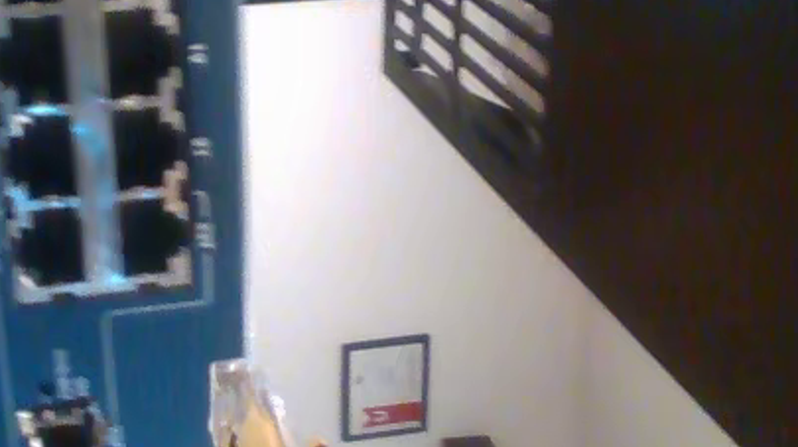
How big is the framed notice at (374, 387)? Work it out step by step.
Actual span ≈ 29.4 cm
Endpoints: (341, 387), (428, 387)
Span in pixels = 428 - 341 = 87 px
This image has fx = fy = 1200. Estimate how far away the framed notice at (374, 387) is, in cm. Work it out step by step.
Depth = focal length × actual span / span in pixels = 1200 × 29.4 / 87 = 405.5 cm
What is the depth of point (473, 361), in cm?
385.7
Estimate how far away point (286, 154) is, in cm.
313.5
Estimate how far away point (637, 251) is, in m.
0.38
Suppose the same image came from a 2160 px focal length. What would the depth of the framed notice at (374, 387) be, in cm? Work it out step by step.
Depth = focal length × actual span / span in pixels = 2160 × 29.4 / 87 = 729.9 cm
